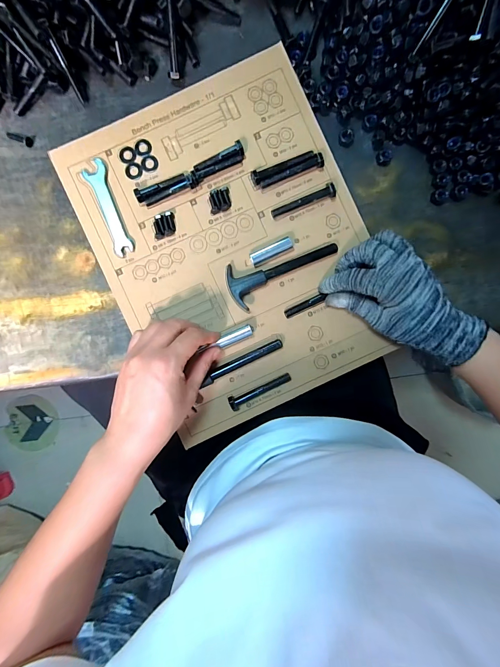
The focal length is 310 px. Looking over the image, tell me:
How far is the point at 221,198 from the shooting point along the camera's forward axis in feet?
1.174

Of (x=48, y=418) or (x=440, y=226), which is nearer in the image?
(x=440, y=226)

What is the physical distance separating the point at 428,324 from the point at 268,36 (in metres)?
0.377

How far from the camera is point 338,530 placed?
0.207m

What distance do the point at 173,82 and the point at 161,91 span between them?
0.017m

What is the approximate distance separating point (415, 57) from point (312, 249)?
0.708ft

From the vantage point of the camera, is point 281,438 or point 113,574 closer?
point 281,438

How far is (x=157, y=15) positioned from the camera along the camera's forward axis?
0.334m

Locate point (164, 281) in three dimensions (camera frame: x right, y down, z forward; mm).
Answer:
(-101, -62, 362)

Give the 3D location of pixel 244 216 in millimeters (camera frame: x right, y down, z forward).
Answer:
(-7, -138, 361)

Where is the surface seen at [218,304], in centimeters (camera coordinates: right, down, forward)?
(-3.7, -3.5, 36.2)

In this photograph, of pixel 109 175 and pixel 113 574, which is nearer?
pixel 109 175

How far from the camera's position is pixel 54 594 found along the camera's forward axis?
0.264 m

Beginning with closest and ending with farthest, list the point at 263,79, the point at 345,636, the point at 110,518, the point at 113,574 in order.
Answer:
the point at 345,636 → the point at 110,518 → the point at 263,79 → the point at 113,574

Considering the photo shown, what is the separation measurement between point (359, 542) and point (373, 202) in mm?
340

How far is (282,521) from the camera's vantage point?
222 mm

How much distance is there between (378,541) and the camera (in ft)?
0.641

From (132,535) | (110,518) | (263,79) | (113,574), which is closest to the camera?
(110,518)

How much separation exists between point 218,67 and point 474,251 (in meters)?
0.371

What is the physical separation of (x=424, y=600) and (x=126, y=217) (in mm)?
420

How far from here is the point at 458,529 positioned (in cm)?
18.8

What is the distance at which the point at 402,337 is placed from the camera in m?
0.320

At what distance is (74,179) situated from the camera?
360mm
